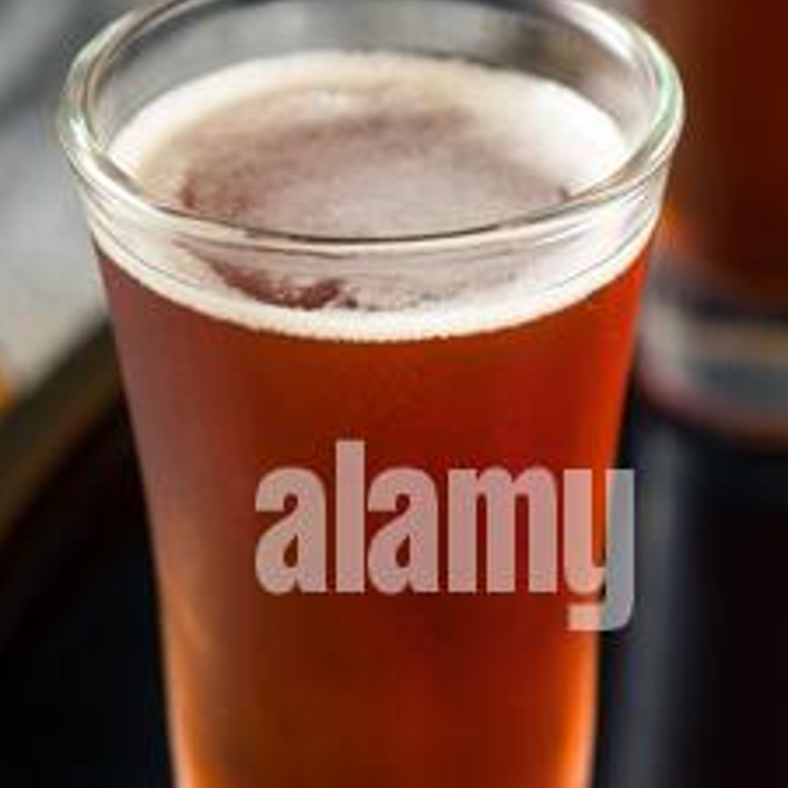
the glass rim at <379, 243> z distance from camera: 45.2 cm.
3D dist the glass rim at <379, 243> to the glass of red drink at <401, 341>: 1.0 cm.
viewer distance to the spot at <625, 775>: 54.0 cm.
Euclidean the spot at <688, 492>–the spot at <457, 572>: 11.9 cm.
